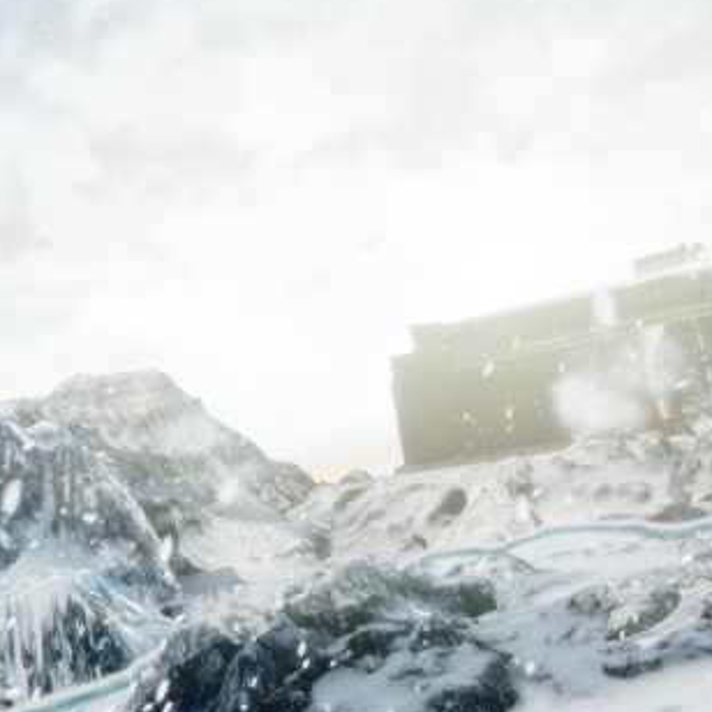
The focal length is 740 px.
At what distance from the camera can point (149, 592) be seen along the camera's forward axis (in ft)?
54.5

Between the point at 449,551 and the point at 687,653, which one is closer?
the point at 687,653

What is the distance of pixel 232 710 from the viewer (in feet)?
29.2

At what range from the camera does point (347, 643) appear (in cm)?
966

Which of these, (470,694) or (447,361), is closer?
(470,694)

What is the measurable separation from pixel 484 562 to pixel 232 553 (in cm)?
766

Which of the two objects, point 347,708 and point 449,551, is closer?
point 347,708

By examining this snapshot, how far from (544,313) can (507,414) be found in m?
4.08

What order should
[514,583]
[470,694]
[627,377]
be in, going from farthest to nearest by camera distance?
[627,377] → [514,583] → [470,694]

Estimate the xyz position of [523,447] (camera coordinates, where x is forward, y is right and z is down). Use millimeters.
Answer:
(23174, 5216, 2634)

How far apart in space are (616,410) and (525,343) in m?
3.51

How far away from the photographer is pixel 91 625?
13.2 meters

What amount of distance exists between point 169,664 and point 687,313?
55.1 feet

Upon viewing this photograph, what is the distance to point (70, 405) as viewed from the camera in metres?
24.0

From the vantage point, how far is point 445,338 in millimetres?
27543

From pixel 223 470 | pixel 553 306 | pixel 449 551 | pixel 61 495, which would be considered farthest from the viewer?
pixel 553 306

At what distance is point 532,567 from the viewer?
13091mm

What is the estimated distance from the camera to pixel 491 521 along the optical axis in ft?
55.1

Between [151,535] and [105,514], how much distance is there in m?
1.29

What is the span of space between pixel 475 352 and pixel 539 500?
808 centimetres

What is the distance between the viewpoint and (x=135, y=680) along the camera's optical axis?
12.9 metres

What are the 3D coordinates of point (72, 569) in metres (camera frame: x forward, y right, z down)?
(16.63, -5.55, 4.06)

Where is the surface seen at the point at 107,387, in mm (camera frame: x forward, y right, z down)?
(24362, -7539, 732)
